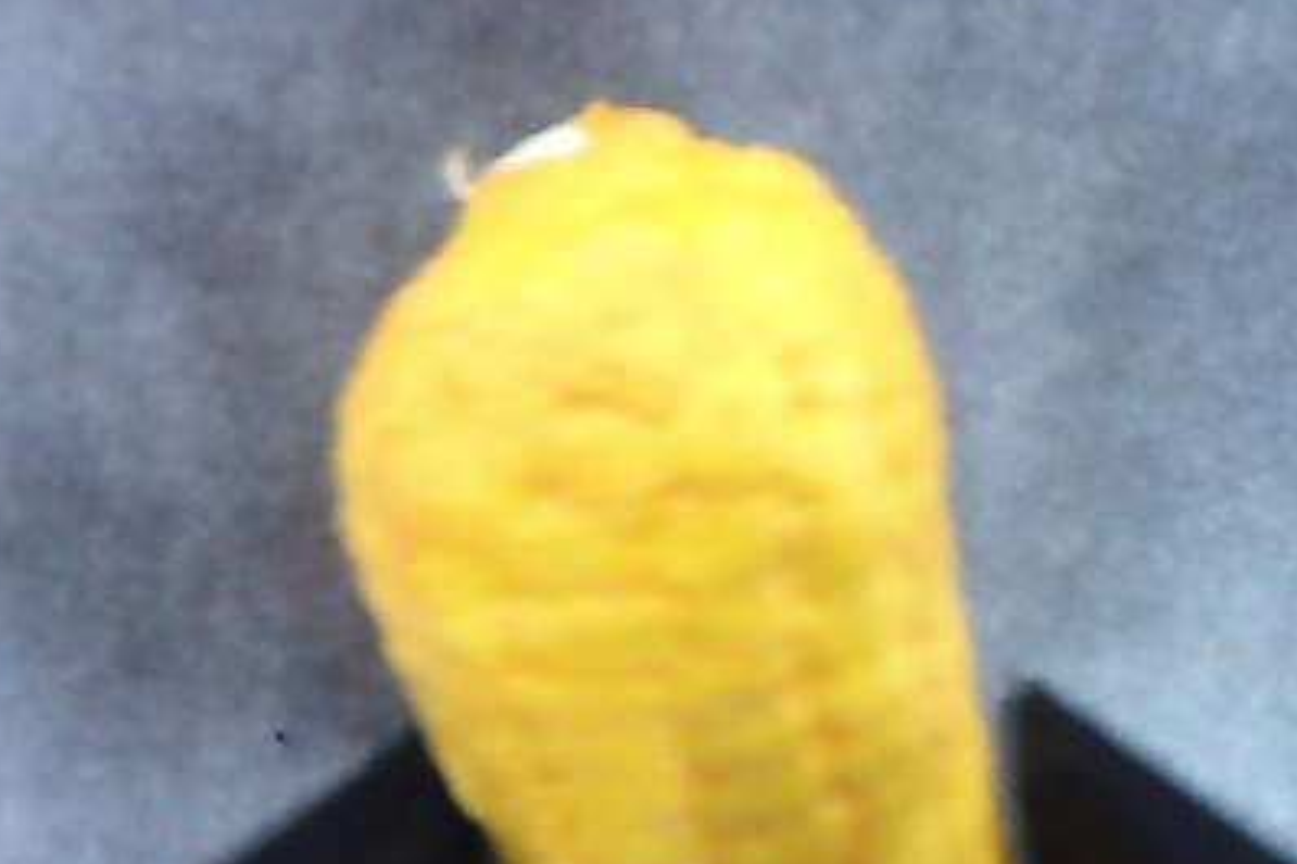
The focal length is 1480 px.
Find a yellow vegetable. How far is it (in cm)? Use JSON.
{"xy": [669, 696], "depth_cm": 10.1}
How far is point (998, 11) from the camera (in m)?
0.138
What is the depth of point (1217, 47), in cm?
14.2
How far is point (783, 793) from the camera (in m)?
0.104
